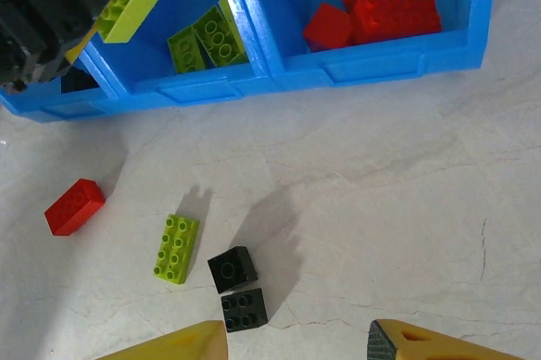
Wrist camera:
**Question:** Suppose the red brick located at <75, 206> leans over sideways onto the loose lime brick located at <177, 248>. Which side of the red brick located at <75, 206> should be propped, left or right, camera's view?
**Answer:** right

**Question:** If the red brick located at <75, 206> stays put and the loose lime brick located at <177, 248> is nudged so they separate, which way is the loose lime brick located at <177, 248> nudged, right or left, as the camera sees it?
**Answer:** right

